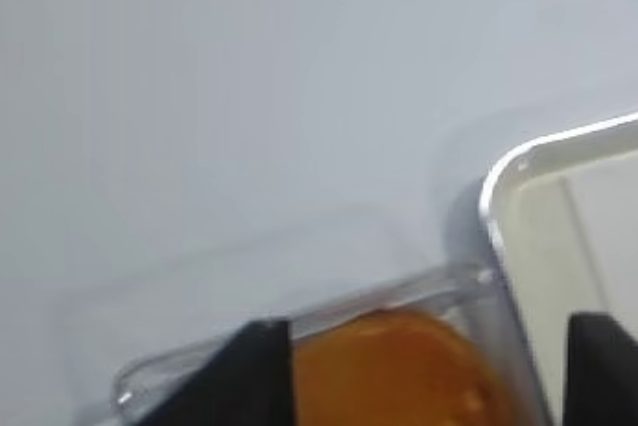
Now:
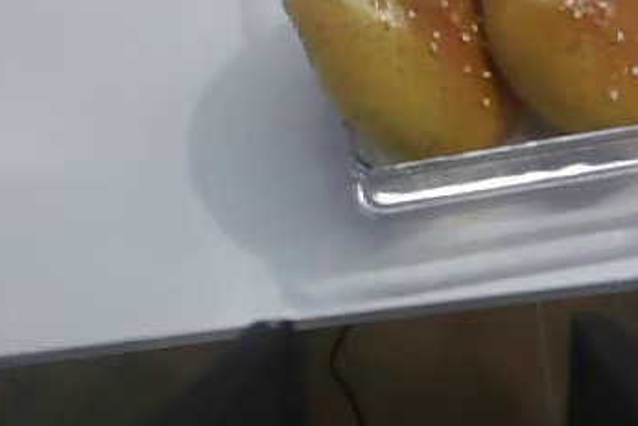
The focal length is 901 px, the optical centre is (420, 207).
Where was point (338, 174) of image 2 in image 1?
out of view
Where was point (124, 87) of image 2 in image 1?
out of view
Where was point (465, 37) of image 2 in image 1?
out of view
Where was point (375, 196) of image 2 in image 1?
out of view
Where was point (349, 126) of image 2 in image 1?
out of view
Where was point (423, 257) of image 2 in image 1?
out of view
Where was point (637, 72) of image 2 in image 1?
out of view
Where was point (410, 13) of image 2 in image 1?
out of view
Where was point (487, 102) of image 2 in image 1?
out of view
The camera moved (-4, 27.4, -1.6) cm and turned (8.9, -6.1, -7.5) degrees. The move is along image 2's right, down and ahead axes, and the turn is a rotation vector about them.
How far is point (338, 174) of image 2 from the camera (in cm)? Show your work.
Same point in image 1: out of view, so can't triangulate
Depth ≈ 31.5 cm
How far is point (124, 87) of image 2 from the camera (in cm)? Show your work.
Same point in image 1: out of view, so can't triangulate
Depth ≈ 33.0 cm
